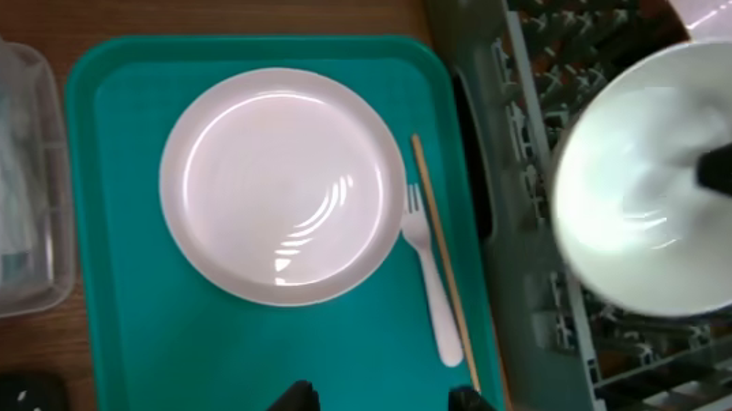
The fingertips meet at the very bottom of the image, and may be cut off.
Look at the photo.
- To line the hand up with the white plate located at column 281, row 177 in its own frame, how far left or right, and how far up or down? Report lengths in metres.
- left 0.083 m and down 0.035 m
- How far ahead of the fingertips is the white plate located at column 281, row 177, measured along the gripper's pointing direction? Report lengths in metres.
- ~0.273 m
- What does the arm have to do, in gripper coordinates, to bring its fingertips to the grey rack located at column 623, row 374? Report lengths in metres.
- right 0.226 m, down 0.220 m and forward 0.249 m
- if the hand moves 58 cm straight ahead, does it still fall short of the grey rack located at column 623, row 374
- no
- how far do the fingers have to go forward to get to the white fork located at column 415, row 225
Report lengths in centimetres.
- ~27.9 cm
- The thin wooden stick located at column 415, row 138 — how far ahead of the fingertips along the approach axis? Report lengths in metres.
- ~0.320 m
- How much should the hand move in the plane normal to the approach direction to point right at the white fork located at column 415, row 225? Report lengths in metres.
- right 0.026 m and down 0.079 m
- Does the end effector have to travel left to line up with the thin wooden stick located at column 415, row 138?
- no
